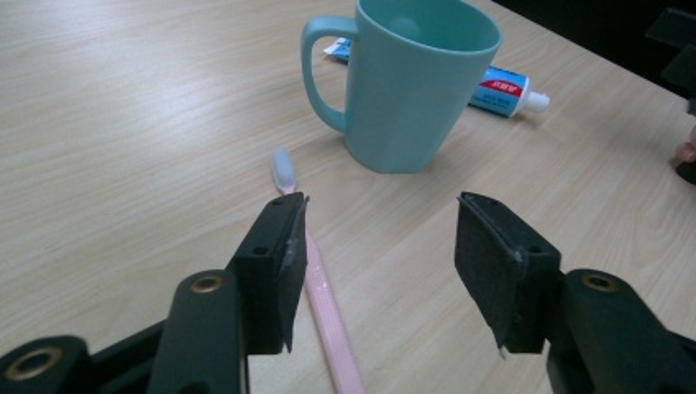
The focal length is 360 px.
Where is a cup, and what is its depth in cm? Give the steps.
Location: (419, 109)
Opposite edges: (306, 86), (476, 86)
Size in the image = 476 - 306 = 170 px
Physical size ~ 10.3 cm
Depth = focal length * physical size / size in the image = 360 * 10.3 / 170 = 21.8 cm
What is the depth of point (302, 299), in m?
0.189
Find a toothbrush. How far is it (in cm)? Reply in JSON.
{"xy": [343, 370], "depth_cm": 16.7}
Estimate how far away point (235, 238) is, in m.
0.203
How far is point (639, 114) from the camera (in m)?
0.388
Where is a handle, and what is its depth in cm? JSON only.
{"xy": [325, 27], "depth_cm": 19.6}
